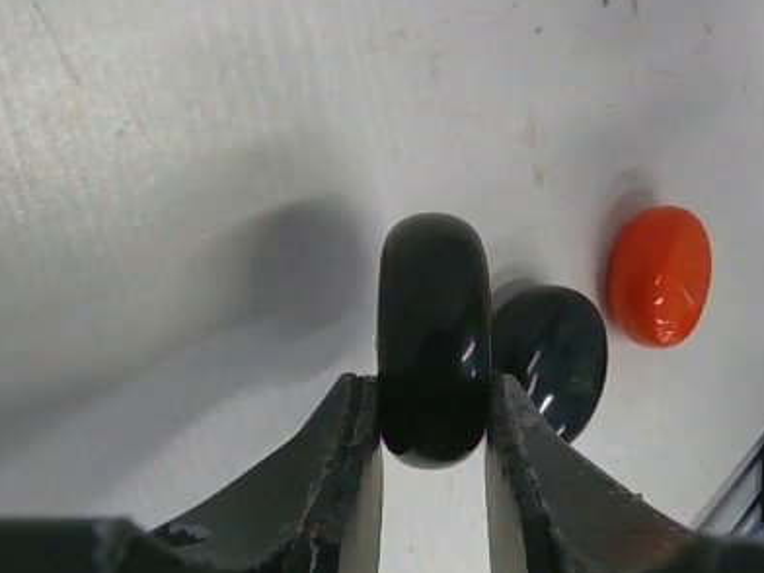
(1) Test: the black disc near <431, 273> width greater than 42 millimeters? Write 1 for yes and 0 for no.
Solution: 0
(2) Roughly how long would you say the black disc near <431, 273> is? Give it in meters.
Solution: Around 0.045 meters
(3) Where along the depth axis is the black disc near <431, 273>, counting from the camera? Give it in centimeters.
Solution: Around 13.2 centimeters
